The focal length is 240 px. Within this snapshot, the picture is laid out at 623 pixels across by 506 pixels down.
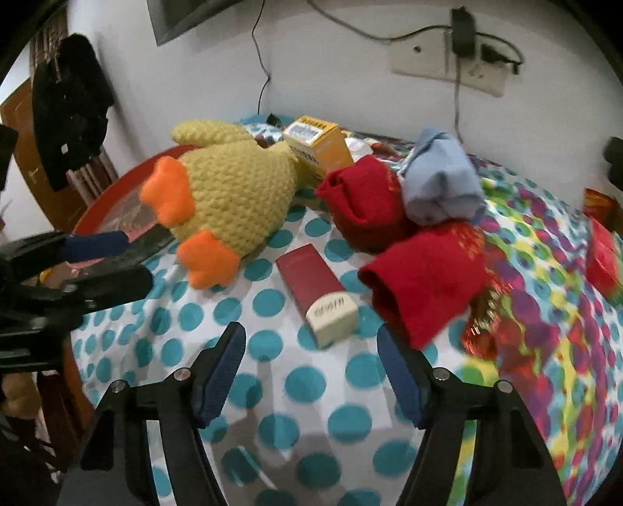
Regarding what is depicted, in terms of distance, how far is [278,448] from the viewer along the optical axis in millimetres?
108

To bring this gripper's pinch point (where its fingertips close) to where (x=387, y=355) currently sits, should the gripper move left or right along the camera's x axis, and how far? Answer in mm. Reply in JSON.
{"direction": "right", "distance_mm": 34}

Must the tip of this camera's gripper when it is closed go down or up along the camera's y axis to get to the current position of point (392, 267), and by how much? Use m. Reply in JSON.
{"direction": "up", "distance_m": 0.035}

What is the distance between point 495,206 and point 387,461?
0.274m

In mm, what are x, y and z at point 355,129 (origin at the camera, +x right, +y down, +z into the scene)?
(82, -247, 381)

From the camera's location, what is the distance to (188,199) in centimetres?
14.0

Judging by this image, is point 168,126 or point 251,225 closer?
point 251,225

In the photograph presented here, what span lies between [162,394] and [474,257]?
0.176 metres

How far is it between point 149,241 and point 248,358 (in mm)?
172

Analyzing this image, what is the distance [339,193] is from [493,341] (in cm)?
14.2

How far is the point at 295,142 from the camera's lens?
0.619 feet

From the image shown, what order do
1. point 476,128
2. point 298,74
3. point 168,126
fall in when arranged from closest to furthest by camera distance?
point 476,128 < point 298,74 < point 168,126

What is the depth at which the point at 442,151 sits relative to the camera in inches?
5.15

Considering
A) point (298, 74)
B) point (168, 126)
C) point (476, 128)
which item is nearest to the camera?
point (476, 128)

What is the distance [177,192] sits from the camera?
0.133 meters

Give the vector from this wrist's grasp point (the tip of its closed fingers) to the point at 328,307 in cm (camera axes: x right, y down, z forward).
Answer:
(0.9, -1.1, 1.2)

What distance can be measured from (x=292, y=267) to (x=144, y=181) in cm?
44.9

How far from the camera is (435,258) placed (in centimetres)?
12.6

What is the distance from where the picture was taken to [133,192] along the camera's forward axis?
1.233ft

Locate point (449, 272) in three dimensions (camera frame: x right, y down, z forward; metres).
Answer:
(0.081, 0.005, 0.123)

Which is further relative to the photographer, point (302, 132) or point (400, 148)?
point (400, 148)

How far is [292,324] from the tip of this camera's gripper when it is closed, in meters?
0.036

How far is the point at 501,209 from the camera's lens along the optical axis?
0.209m

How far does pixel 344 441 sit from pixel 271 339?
83 millimetres

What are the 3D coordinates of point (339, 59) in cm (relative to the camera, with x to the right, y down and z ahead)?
(4.8, -34.3, 28.9)

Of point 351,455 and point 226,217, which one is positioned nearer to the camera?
point 351,455

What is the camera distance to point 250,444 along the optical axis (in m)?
0.110
